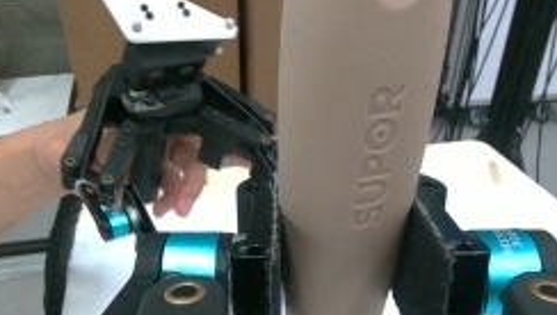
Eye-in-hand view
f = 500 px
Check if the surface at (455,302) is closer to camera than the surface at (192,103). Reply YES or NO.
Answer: YES
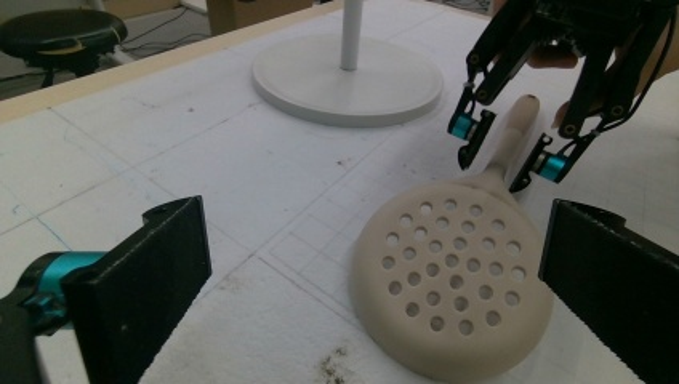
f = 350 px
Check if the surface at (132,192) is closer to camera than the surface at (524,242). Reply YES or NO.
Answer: NO
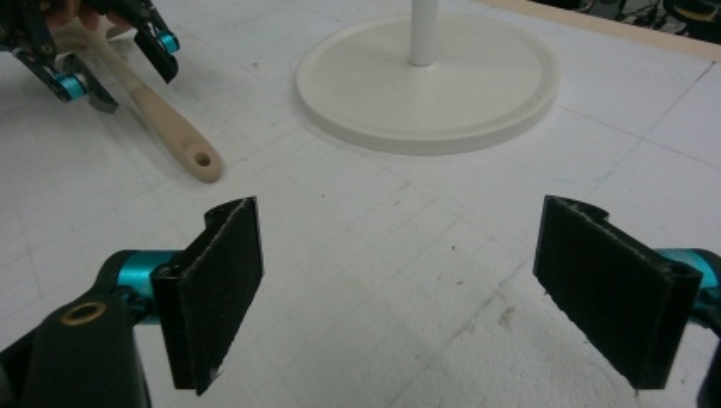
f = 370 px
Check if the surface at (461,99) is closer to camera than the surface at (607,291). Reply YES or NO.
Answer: NO
